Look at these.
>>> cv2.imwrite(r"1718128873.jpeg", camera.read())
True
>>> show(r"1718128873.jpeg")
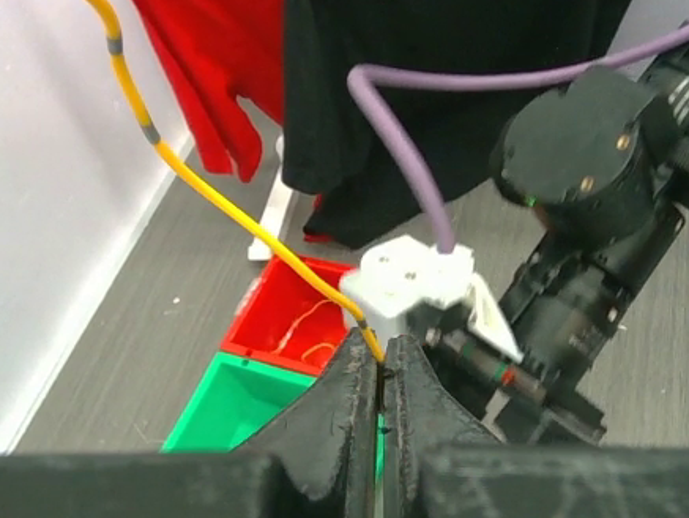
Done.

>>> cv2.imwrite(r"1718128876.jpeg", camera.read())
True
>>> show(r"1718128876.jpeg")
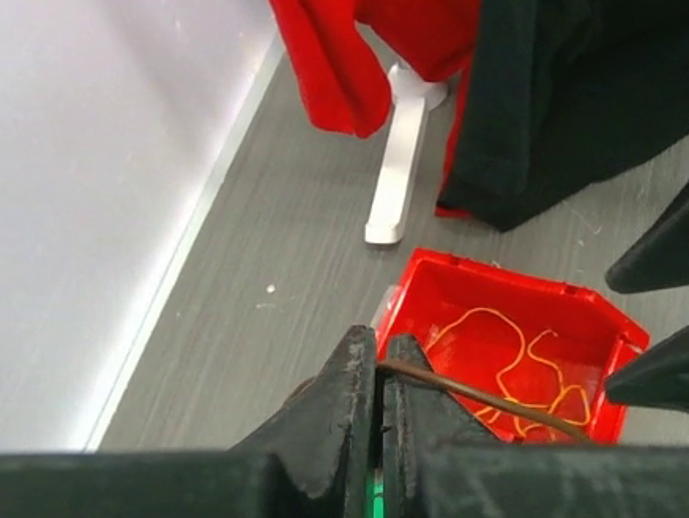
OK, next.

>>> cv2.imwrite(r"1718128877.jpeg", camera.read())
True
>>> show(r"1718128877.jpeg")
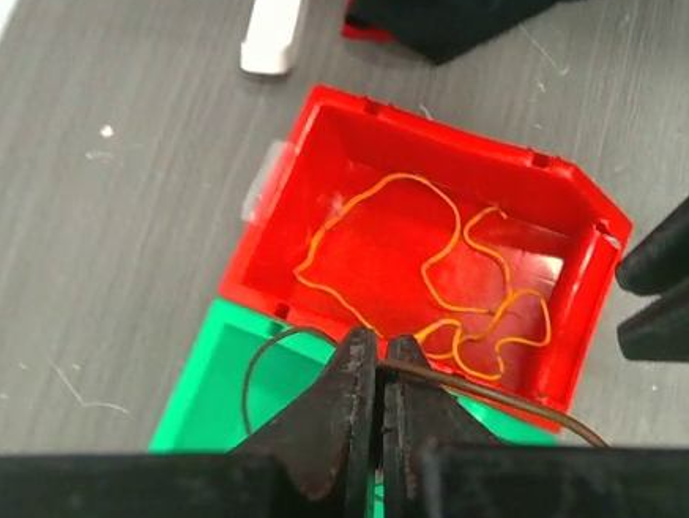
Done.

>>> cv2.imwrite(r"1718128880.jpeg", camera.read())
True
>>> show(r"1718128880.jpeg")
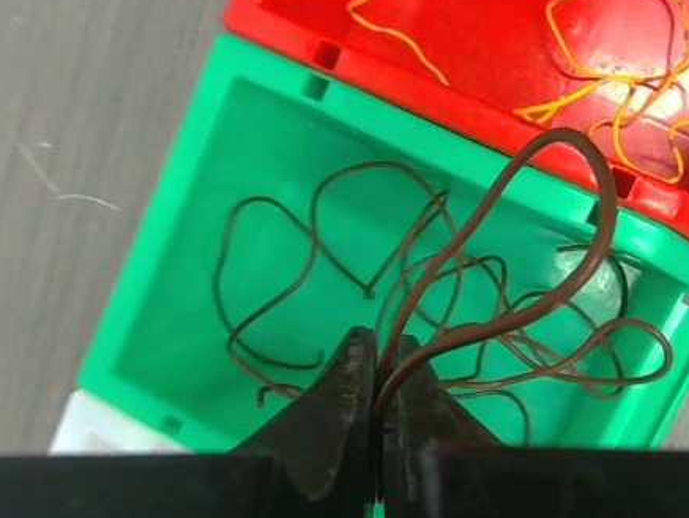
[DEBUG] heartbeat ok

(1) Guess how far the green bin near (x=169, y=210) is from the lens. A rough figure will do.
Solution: 212 mm
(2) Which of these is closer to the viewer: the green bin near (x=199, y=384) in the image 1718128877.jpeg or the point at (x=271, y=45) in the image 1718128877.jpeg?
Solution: the green bin near (x=199, y=384) in the image 1718128877.jpeg
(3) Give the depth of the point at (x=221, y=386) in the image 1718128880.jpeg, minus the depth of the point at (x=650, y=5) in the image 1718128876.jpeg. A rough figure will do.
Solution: -212 mm
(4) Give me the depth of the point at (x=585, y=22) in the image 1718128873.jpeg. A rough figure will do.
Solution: 667 mm
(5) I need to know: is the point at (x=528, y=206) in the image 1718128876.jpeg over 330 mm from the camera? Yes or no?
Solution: yes
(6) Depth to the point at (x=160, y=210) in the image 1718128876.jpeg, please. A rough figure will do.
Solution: 690 mm
